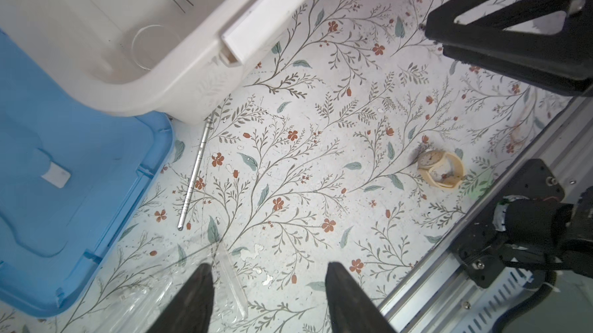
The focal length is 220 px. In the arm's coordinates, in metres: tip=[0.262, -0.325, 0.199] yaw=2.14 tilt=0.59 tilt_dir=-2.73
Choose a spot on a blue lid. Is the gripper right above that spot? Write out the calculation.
Blue lid: pixel (47, 231)
Spot straight below the gripper: (254, 209)
Error right in the image ≈ -0.234 m
Error up in the image ≈ -0.017 m
Image right, in the arm's axes = (cos(yaw), sin(yaw)) = (cos(2.14), sin(2.14)) = (-0.539, 0.842)
Image up, in the arm's axes = (-sin(yaw), cos(yaw)) = (-0.842, -0.539)
Move = error right × image right + error up × image up = -0.234 × (-0.539, 0.842) + (-0.017) × (-0.842, -0.539) = (0.140, -0.188) m
Target = tip + move = (0.262, -0.325) + (0.140, -0.188) = (0.402, -0.513) m
Length of the move = √(0.140² + (-0.188)²) = 0.234 m
Lined up (within 0.02 m)? 0.234 ≥ 0.02, so no
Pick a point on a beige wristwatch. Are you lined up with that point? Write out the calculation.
Beige wristwatch: pixel (431, 158)
Spot straight below the gripper: (254, 209)
Error right in the image ≈ 0.240 m
Error up in the image ≈ 0.061 m
Image right, in the arm's axes = (cos(yaw), sin(yaw)) = (cos(2.14), sin(2.14)) = (-0.539, 0.842)
Image up, in the arm's axes = (-sin(yaw), cos(yaw)) = (-0.842, -0.539)
Move = error right × image right + error up × image up = 0.240 × (-0.539, 0.842) + 0.061 × (-0.842, -0.539) = (-0.181, 0.169) m
Target = tip + move = (0.262, -0.325) + (-0.181, 0.169) = (0.081, -0.156) m
Length of the move = √((-0.181)² + 0.169²) = 0.248 m
Lined up (within 0.02 m)? 0.248 ≥ 0.02, so no
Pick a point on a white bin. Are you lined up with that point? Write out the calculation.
White bin: pixel (74, 5)
Spot straight below the gripper: (254, 209)
Error right in the image ≈ -0.229 m
Error up in the image ≈ 0.244 m
Image right, in the arm's axes = (cos(yaw), sin(yaw)) = (cos(2.14), sin(2.14)) = (-0.539, 0.842)
Image up, in the arm's axes = (-sin(yaw), cos(yaw)) = (-0.842, -0.539)
Move = error right × image right + error up × image up = -0.229 × (-0.539, 0.842) + 0.244 × (-0.842, -0.539) = (-0.082, -0.324) m
Target = tip + move = (0.262, -0.325) + (-0.082, -0.324) = (0.180, -0.649) m
Length of the move = √((-0.082)² + (-0.324)²) = 0.334 m
Lined up (within 0.02 m)? 0.334 ≥ 0.02, so no
